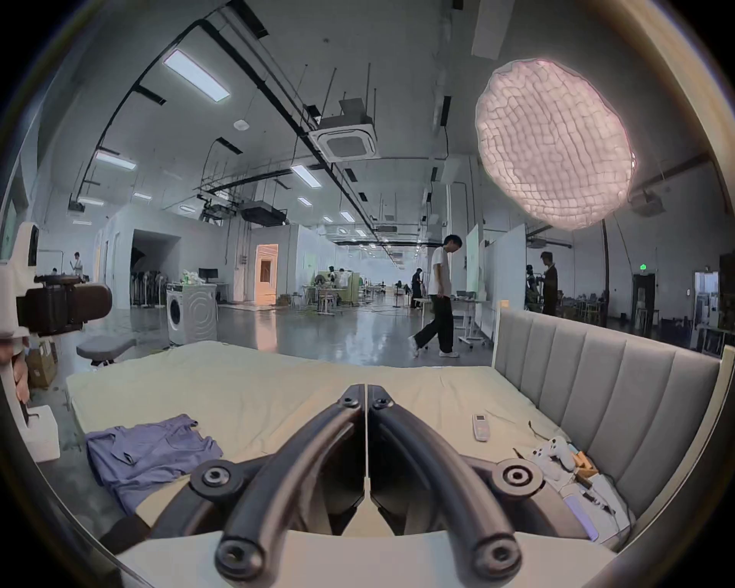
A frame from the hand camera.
pixel x=233, y=270 depth (from camera):
666 centimetres
pixel x=414, y=140 range from camera:
503 centimetres
depth to pixel x=260, y=397:
73 centimetres
